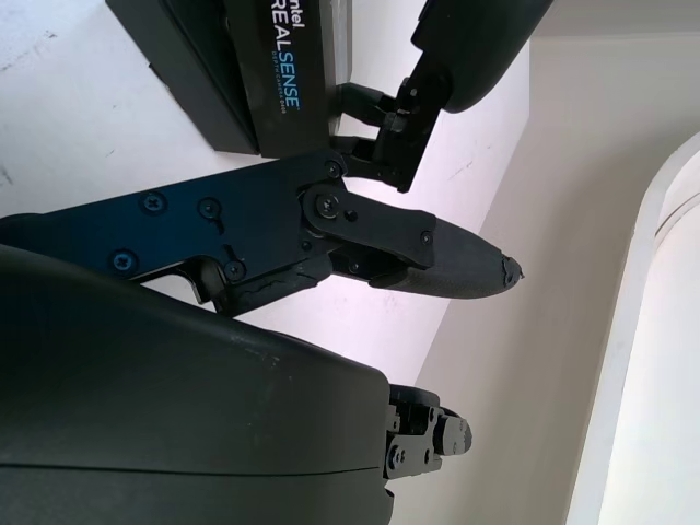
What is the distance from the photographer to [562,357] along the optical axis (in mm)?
857

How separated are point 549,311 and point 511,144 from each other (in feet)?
1.289

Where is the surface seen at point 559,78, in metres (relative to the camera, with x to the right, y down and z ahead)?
(0.522, -0.483, 1.111)

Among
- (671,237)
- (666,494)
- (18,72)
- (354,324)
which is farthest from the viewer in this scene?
(671,237)

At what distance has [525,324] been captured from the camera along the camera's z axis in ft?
2.909

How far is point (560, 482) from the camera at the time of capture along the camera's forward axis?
2.489ft

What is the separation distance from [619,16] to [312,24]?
123.0 cm

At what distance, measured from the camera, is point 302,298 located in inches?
15.23

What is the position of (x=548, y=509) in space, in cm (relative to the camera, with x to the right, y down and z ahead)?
(33.4, 43.3, 75.1)

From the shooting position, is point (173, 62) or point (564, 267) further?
point (564, 267)

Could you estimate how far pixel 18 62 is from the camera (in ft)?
0.572

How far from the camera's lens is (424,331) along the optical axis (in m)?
0.766

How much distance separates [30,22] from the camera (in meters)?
0.173

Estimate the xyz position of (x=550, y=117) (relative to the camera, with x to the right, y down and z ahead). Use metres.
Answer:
(0.484, -0.370, 1.081)

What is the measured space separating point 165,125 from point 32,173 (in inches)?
2.73

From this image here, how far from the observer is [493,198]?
39.38 inches

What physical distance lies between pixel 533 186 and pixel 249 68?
37.06 inches

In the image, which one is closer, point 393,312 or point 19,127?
point 19,127

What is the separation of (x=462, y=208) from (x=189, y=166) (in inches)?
23.94

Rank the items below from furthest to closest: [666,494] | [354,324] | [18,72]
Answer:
[666,494], [354,324], [18,72]

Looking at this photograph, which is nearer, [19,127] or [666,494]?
[19,127]

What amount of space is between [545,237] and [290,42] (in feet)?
2.942

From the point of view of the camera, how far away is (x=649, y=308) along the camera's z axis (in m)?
0.931
